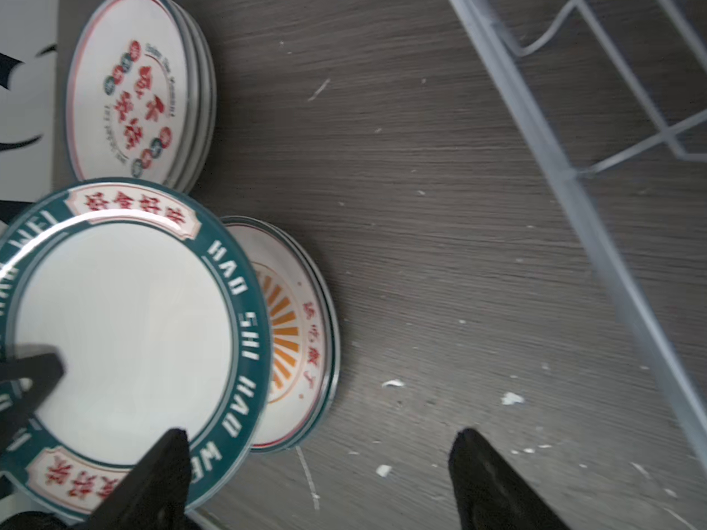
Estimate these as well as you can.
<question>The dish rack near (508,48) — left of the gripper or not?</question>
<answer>No.</answer>
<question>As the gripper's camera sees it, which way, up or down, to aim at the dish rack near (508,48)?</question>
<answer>Up.</answer>
